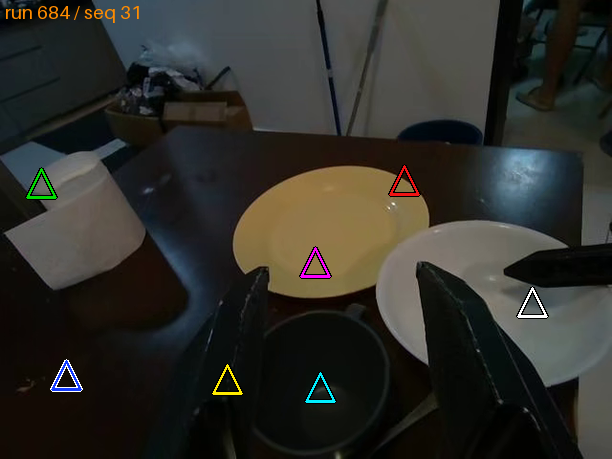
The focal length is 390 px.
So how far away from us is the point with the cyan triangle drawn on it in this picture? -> 11.4 inches
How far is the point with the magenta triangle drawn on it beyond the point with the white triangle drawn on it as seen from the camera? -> 3.9 inches
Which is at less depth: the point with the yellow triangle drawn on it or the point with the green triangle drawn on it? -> the point with the yellow triangle drawn on it
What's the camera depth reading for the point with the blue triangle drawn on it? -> 14.0 inches
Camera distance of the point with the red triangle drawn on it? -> 19.2 inches
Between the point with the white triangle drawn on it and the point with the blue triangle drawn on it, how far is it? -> 16.1 inches
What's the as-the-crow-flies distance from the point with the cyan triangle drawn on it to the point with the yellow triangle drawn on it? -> 9.6 inches
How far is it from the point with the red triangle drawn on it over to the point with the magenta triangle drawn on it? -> 6.8 inches
